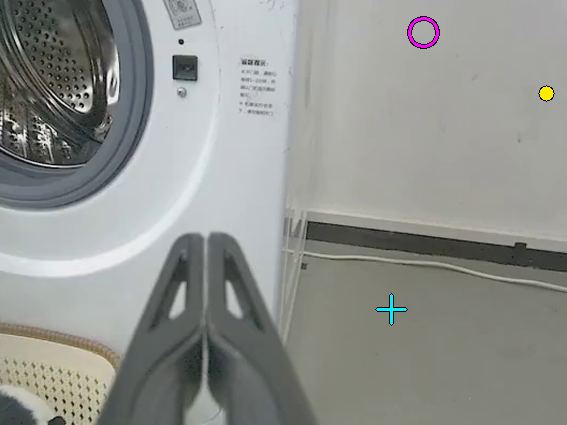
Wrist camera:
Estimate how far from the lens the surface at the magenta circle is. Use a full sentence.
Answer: Looking through the camera, the surface at the magenta circle is about 35.7 in away.
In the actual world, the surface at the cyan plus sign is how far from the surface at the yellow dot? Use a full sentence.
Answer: Going straight from the surface at the cyan plus sign to the surface at the yellow dot covers 17.1 in.
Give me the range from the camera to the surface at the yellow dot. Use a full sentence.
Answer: The surface at the yellow dot has a depth from the camera of 36.7 in.
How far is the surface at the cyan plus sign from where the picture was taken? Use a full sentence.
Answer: Relative to the camera, the surface at the cyan plus sign sits at a depth of 37.6 in.
